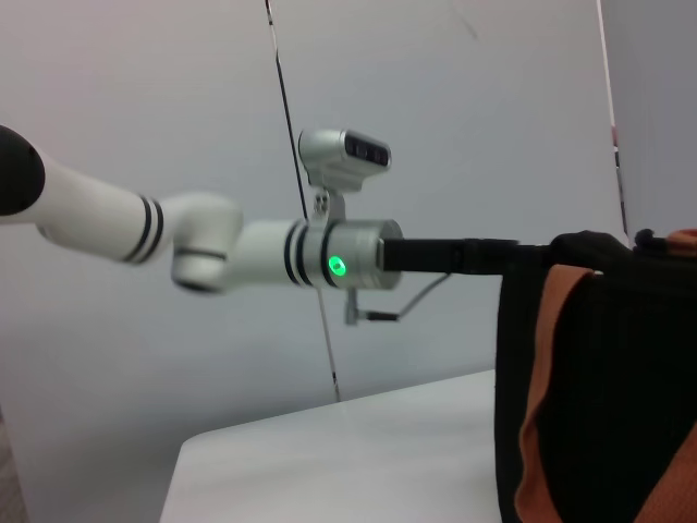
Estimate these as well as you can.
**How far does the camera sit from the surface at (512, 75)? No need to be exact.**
roughly 0.82 meters

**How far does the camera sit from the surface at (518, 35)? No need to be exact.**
roughly 0.81 meters

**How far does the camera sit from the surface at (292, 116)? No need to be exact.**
roughly 0.79 meters

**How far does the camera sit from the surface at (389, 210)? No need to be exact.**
roughly 0.82 meters

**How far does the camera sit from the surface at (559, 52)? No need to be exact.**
roughly 0.82 meters

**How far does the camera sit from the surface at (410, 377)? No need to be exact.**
roughly 0.85 meters

